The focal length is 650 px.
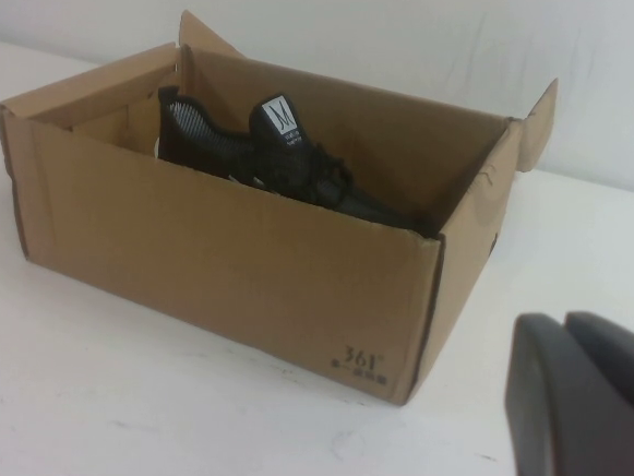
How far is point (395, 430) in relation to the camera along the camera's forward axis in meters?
0.39

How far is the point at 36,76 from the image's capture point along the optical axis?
89.2 centimetres

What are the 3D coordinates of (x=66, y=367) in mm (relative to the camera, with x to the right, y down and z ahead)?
(-158, 82, 415)

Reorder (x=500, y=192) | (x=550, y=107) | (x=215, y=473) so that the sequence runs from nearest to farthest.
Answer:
(x=215, y=473)
(x=500, y=192)
(x=550, y=107)

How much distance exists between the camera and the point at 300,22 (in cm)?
78.2

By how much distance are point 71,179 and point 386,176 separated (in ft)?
0.85

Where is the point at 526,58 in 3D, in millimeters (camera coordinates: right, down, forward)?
(217, -186, 689)

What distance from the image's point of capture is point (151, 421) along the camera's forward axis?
381 millimetres

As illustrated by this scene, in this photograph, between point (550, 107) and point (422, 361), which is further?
point (550, 107)

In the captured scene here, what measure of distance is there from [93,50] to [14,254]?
51.7cm

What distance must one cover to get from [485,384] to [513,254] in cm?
17.3

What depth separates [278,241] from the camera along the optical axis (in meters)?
0.38

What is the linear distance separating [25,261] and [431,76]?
0.47 meters

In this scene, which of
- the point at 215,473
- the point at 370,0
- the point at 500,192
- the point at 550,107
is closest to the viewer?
the point at 215,473

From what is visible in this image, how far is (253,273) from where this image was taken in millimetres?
400

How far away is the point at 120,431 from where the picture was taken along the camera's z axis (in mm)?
373

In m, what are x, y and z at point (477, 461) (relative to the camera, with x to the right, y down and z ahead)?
(0.090, 0.126, 0.374)

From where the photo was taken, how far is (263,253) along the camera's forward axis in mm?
388

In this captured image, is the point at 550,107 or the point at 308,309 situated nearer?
the point at 308,309

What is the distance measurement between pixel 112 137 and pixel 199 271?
7.64 inches

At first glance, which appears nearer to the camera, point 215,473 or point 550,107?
point 215,473

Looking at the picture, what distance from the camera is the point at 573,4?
25.42 inches

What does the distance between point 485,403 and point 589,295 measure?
16.6 centimetres
